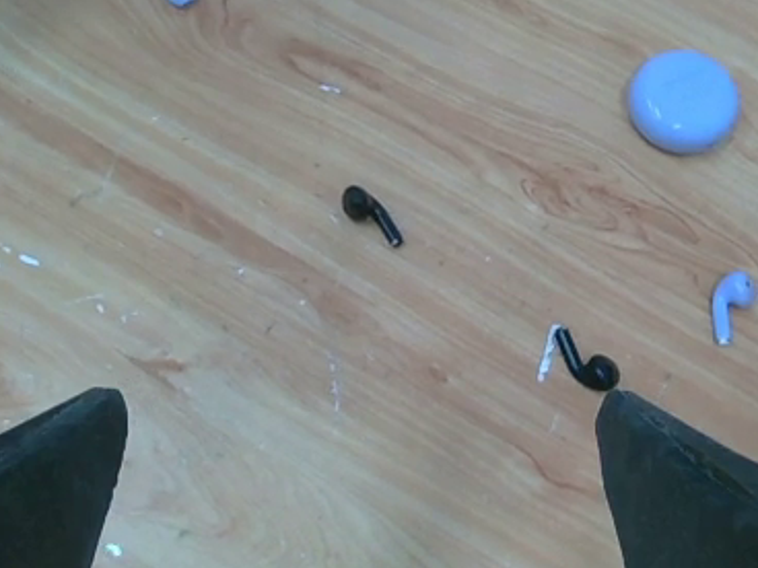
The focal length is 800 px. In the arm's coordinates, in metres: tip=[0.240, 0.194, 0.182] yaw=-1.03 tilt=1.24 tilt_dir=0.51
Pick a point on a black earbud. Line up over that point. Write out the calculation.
Black earbud: at (361, 208)
Where the gripper would land: (346, 520)
Offset right in the image: about 0.003 m
Offset up in the image: about 0.126 m
Image right, in the arm's axes = (cos(yaw), sin(yaw)) = (cos(-1.03), sin(-1.03)) = (0.515, -0.857)
Image up, in the arm's axes = (-sin(yaw), cos(yaw)) = (0.857, 0.515)
Move = offset right * image right + offset up * image up = 0.003 * (0.515, -0.857) + 0.126 * (0.857, 0.515) = (0.110, 0.062) m
Target = tip + move = (0.240, 0.194) + (0.110, 0.062) = (0.350, 0.256) m
Length of the move = sqrt(0.110^2 + 0.062^2) = 0.126 m
Already lined up (within 0.02 m)? 0.126 >= 0.02, so no
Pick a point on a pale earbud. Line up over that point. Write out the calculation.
Pale earbud: at (736, 291)
Where the gripper would land: (346, 520)
Offset right in the image: about 0.163 m
Offset up in the image: about 0.093 m
Image right, in the arm's axes = (cos(yaw), sin(yaw)) = (cos(-1.03), sin(-1.03)) = (0.515, -0.857)
Image up, in the arm's axes = (-sin(yaw), cos(yaw)) = (0.857, 0.515)
Move = offset right * image right + offset up * image up = 0.163 * (0.515, -0.857) + 0.093 * (0.857, 0.515) = (0.164, -0.092) m
Target = tip + move = (0.240, 0.194) + (0.164, -0.092) = (0.404, 0.102) m
Length of the move = sqrt(0.164^2 + (-0.092)^2) = 0.188 m
Already lined up (within 0.02 m)? 0.188 >= 0.02, so no
